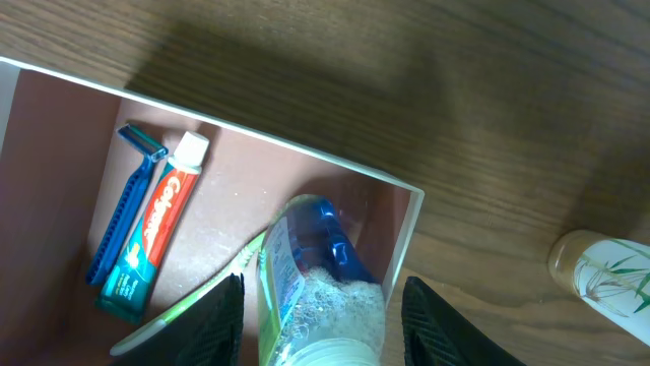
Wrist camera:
the blue razor approach depth from the jaw tips ... 12 centimetres
left or right from the gripper to the box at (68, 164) ... left
the bottle at (599, 263) distance along gripper axis ... 9 centimetres
TCP correction for the frosted cap at (190, 150) ... 9 centimetres left, 0 centimetres up
the blue razor alignment move from the tool axis ... 11 centimetres left, 0 centimetres up
